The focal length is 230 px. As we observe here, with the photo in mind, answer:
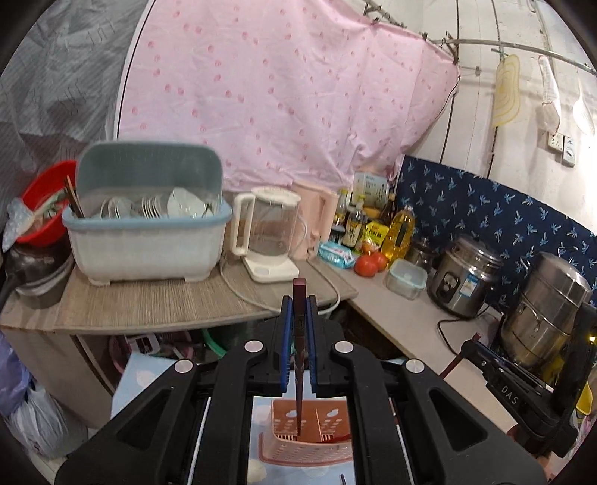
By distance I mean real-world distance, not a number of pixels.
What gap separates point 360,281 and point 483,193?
68.7cm

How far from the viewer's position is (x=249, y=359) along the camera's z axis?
2.72 inches

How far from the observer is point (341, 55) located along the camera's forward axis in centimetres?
67.5

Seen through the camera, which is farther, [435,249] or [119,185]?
[435,249]

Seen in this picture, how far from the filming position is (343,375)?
2.64 inches

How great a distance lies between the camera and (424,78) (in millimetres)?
795

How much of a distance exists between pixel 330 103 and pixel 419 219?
73.1 cm

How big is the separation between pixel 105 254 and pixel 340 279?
64.4 centimetres

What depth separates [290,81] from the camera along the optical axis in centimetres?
62.8

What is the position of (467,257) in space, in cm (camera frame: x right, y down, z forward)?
(56.6, 5.2, 62.2)

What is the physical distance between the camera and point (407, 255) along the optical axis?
0.953 meters

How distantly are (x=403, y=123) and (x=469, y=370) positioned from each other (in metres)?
1.034

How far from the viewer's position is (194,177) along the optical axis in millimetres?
564

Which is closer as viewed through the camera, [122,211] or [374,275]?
[122,211]

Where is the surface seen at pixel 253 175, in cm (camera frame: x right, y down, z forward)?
(-15.3, -22.2, 73.7)

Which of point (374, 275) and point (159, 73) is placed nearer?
point (159, 73)

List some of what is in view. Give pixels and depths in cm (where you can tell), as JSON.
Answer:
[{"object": "pink slotted utensil basket", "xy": [310, 437]}, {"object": "grey-blue dish rack", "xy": [146, 228], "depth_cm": 36.9}, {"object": "steel pot", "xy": [545, 313]}, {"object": "dark red chopstick", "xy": [299, 336]}, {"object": "glass kettle", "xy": [269, 231]}]

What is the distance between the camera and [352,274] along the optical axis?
2.631ft
